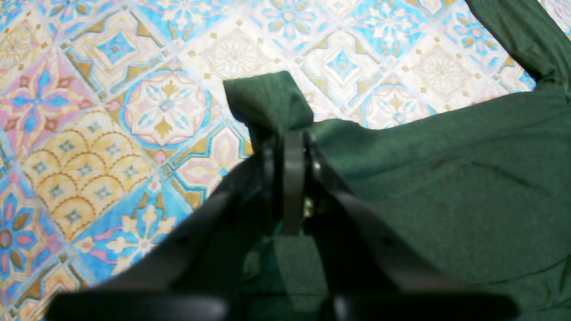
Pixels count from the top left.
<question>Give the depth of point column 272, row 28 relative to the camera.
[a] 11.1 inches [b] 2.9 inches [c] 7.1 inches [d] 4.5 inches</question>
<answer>a</answer>
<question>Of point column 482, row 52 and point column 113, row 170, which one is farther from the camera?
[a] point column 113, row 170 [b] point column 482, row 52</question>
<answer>b</answer>
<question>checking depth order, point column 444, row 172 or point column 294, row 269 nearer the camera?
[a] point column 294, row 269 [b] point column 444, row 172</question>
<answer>a</answer>
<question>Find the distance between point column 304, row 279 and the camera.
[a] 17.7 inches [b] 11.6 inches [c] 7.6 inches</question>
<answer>c</answer>
